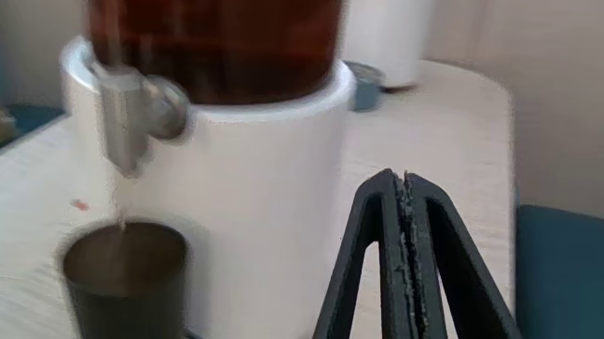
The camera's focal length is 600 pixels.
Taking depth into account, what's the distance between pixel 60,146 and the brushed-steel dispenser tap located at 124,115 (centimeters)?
54.2cm
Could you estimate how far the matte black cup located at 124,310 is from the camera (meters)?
0.347m
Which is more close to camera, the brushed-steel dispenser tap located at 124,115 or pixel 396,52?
The brushed-steel dispenser tap located at 124,115
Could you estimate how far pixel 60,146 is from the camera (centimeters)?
82.8cm
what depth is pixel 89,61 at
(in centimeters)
42.6cm
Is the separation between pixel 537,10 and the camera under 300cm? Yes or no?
Yes
